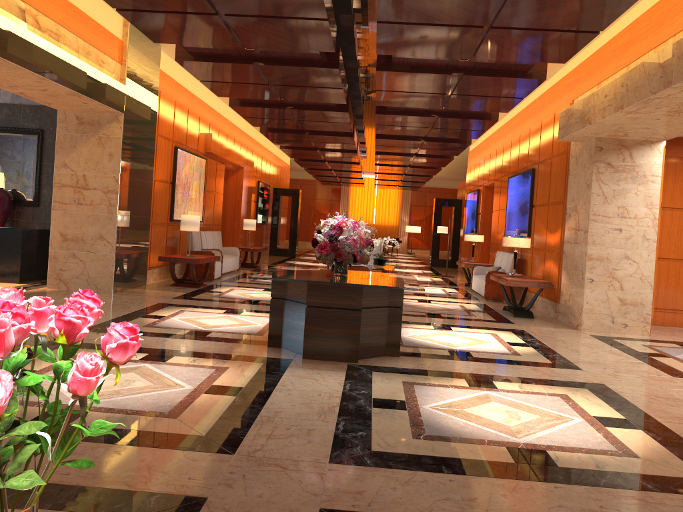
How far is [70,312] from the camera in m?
0.90

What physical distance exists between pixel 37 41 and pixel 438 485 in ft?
20.8

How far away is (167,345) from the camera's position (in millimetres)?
5660

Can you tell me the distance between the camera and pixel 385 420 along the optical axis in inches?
153

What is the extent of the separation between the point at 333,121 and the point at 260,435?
342 inches

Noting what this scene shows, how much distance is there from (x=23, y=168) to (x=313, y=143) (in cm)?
689

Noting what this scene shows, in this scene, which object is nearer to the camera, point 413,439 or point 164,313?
point 413,439

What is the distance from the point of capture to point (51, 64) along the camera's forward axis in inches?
272

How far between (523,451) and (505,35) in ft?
13.6

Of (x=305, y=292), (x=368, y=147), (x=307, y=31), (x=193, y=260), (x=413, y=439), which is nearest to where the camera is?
(x=413, y=439)

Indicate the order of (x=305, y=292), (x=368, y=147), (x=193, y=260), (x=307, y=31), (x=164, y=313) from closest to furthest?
1. (x=305, y=292)
2. (x=307, y=31)
3. (x=164, y=313)
4. (x=193, y=260)
5. (x=368, y=147)

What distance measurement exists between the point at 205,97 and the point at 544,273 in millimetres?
8241

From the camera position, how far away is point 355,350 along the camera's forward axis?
545 centimetres

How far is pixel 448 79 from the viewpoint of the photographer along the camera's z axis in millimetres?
7783

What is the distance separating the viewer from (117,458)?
3.00 meters

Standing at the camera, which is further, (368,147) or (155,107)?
(368,147)

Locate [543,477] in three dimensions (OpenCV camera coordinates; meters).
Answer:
(1.07, 1.29, 3.12)

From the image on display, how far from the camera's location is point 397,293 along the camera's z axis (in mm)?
5823

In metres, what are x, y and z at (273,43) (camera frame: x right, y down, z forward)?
(-0.78, -2.16, 6.75)

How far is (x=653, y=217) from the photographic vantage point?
825 centimetres

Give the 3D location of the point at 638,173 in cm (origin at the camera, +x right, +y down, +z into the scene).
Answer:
(415, -83, 826)

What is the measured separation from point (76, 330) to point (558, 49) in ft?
20.9

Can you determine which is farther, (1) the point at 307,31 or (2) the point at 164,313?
(2) the point at 164,313
